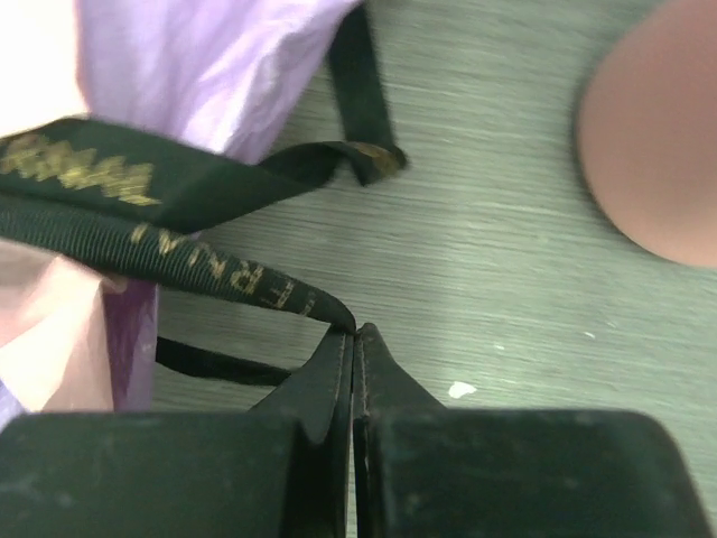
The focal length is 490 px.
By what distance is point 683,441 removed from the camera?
22.9cm

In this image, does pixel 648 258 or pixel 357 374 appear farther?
pixel 648 258

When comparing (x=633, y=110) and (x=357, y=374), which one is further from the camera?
(x=633, y=110)

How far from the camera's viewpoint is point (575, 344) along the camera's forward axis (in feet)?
0.759

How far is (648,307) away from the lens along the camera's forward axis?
0.233m

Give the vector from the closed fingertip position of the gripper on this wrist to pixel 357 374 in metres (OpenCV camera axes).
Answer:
(0.002, 0.002, -0.049)

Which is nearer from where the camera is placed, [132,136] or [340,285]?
[132,136]

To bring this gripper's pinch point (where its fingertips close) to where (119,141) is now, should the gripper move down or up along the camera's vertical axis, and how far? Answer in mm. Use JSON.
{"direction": "up", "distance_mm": 52}

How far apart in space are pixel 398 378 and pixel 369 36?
7.70 inches

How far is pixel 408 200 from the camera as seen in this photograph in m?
0.234

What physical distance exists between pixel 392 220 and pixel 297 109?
71mm

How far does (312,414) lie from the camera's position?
0.257 feet

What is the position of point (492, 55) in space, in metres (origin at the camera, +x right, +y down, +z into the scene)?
(0.066, -0.106, 0.239)

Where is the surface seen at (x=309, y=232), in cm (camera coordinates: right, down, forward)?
(-2.3, -1.7, 23.3)

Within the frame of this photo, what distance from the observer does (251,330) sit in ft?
0.751

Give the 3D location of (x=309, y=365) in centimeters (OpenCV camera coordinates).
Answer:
(-1.1, 2.1, 10.5)

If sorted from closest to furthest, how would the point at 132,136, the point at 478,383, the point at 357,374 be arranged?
the point at 357,374, the point at 132,136, the point at 478,383

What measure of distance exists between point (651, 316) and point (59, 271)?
0.803 feet

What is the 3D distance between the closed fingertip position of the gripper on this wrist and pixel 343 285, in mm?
83

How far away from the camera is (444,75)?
238 mm

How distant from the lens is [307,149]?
22.2 centimetres

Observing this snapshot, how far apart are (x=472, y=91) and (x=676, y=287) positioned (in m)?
0.138

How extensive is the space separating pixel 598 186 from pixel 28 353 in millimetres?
222

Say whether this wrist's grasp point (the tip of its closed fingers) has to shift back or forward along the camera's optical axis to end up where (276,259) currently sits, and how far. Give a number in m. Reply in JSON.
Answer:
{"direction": "forward", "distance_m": 0.082}

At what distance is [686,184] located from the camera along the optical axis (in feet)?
0.565

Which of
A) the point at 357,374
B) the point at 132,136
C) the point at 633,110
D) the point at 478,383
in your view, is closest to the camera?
the point at 357,374

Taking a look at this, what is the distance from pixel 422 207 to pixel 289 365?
0.324 feet
